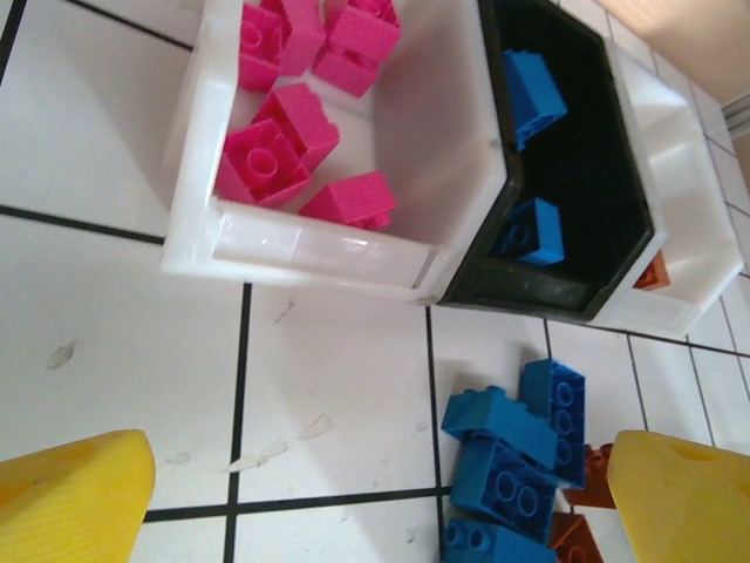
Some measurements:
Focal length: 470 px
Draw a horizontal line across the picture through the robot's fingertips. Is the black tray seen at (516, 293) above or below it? Above.
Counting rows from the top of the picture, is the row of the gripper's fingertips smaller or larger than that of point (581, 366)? Larger.
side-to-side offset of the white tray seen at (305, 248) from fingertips Left: 2.7 cm.
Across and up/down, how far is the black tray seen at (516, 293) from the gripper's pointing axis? Right: 7.2 cm, down: 3.9 cm.
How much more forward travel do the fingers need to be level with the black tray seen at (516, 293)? 14.4 cm.
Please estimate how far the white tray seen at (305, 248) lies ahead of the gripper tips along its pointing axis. 9.4 cm.
